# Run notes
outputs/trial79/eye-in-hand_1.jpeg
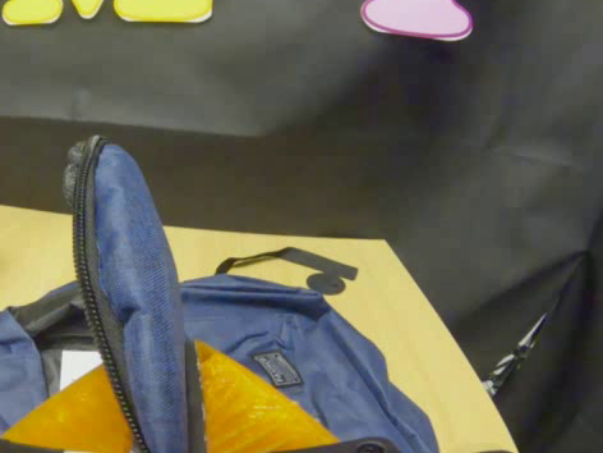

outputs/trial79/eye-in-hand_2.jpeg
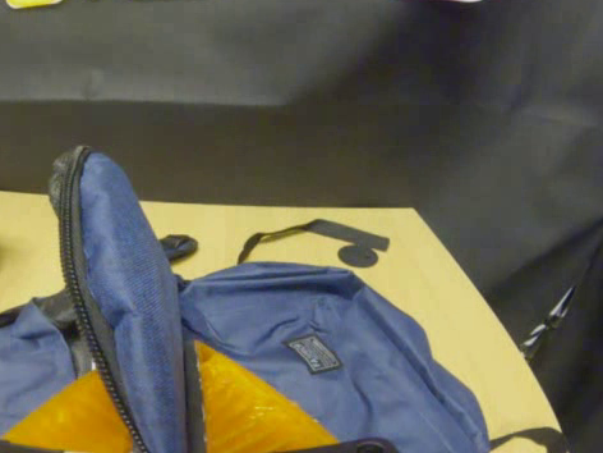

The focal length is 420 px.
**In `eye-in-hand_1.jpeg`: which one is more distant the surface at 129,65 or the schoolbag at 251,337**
the surface at 129,65

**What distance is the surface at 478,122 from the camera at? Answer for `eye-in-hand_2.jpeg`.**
~0.572 m

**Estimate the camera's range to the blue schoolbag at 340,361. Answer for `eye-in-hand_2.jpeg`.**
~0.345 m

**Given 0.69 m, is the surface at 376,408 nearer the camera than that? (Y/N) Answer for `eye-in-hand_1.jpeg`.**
Y

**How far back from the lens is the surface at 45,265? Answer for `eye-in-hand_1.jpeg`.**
~0.477 m

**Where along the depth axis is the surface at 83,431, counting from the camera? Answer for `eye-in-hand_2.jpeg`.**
~0.081 m

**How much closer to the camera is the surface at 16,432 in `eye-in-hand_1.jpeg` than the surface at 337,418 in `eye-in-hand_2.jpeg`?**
0.228 m

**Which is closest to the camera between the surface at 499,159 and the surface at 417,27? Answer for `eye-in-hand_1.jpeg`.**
the surface at 417,27

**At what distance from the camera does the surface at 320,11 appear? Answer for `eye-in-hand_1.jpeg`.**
~0.498 m

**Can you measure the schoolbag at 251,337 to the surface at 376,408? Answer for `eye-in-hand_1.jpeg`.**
~0.137 m

